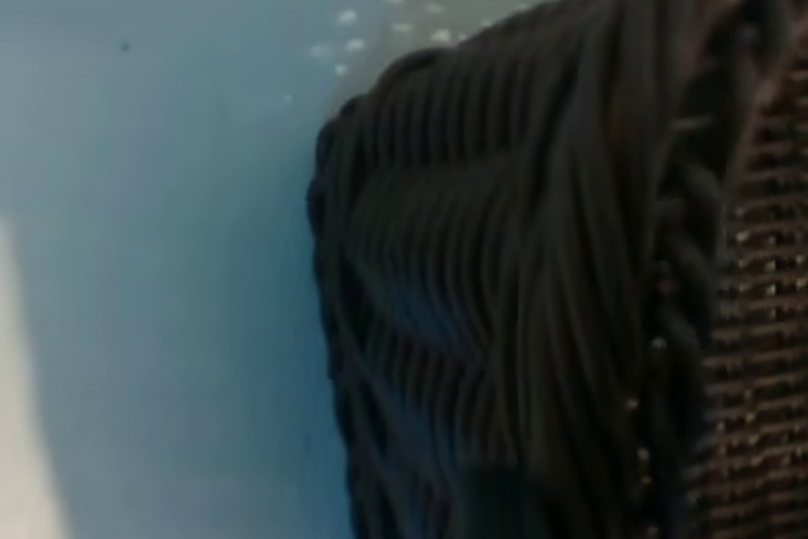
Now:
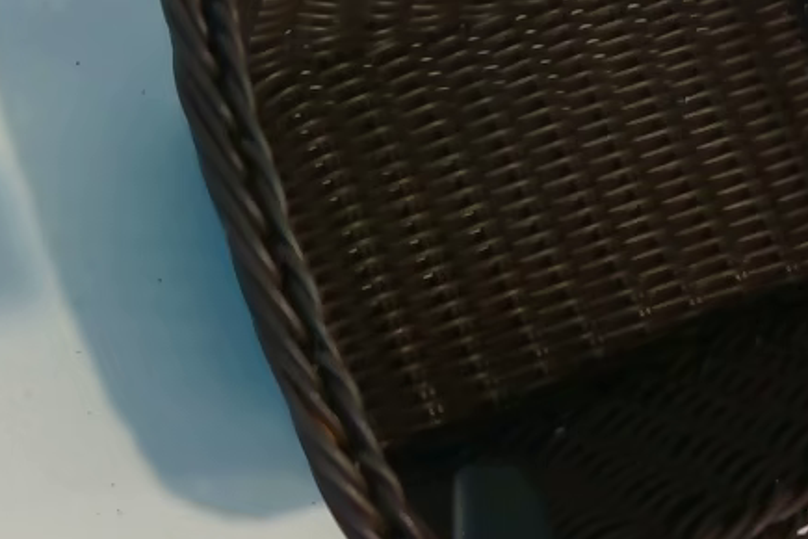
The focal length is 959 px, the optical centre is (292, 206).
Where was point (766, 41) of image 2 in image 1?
out of view
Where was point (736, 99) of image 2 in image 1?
out of view
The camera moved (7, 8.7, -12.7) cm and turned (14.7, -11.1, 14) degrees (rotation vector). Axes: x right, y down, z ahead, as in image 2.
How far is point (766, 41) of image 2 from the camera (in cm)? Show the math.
Match in image 1: out of view, so can't triangulate
Estimated depth ≈ 38.3 cm
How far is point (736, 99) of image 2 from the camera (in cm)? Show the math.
Match in image 1: out of view, so can't triangulate
Estimated depth ≈ 37.2 cm
